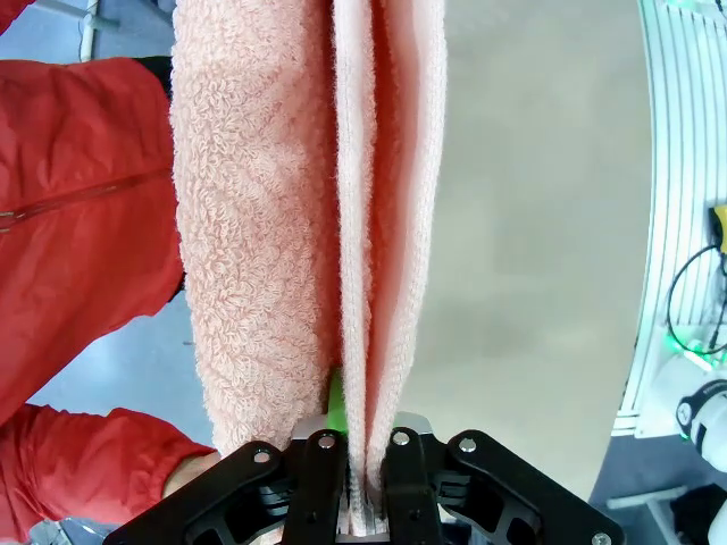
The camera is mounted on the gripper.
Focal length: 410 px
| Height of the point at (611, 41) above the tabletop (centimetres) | 0.0 |
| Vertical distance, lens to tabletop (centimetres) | 51.1 |
